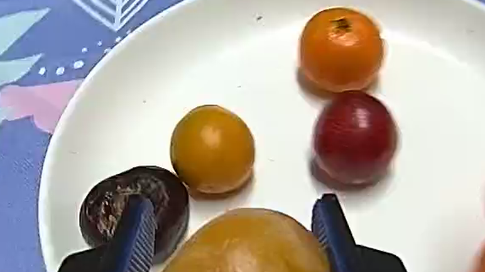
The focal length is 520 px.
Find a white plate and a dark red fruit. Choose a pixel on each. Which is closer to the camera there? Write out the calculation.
White plate: at (470, 84), depth ≈ 25.4 cm
Dark red fruit: at (356, 130), depth ≈ 20.6 cm
Depths: 20.6 < 25.4
Answer: dark red fruit
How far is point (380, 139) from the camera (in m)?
0.208
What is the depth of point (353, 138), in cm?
20.6
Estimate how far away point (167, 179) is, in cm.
21.1
